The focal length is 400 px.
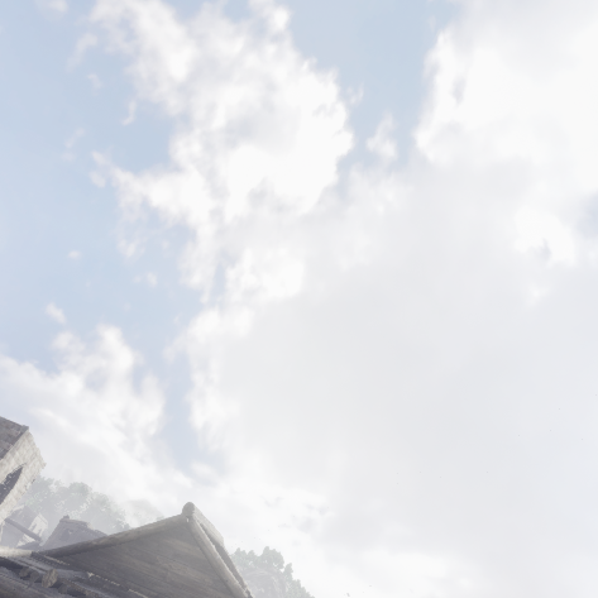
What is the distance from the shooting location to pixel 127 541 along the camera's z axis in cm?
1291

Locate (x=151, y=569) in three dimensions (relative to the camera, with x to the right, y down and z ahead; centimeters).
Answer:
(-481, 868, 1248)

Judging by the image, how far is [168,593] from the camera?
1210 centimetres

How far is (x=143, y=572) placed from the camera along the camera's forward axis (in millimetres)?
12433

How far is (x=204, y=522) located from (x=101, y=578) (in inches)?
142

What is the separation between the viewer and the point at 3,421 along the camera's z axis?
80.5ft

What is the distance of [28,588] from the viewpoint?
10017 millimetres

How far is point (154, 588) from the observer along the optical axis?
12.2m

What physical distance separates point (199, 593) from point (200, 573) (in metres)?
0.53

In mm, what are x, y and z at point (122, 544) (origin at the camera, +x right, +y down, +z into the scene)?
(-5949, 8169, 12899)

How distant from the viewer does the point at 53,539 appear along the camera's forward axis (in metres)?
34.1

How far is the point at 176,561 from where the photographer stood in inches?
498

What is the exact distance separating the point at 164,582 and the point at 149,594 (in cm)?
53

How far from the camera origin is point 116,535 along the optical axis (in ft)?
42.5

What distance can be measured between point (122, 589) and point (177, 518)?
7.89ft

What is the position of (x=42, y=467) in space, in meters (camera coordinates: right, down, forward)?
(-19.10, 12.47, 28.39)
